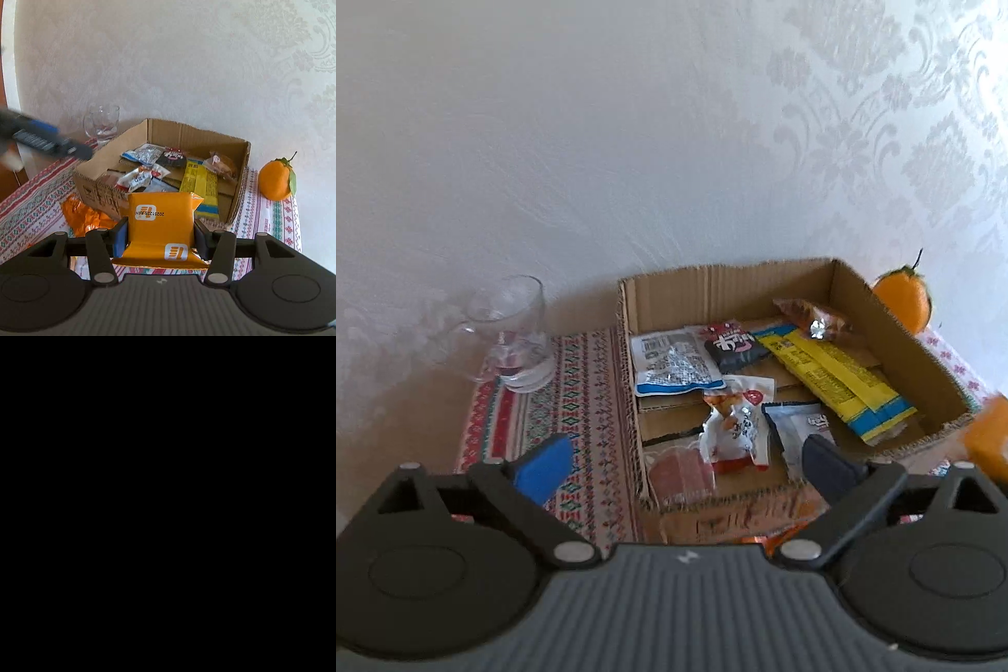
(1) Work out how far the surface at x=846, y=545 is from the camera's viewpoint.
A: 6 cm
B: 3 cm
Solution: A: 6 cm
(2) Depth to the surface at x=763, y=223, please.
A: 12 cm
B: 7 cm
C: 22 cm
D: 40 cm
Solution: D: 40 cm
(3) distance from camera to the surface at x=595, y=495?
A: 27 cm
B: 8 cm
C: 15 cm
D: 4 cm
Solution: A: 27 cm
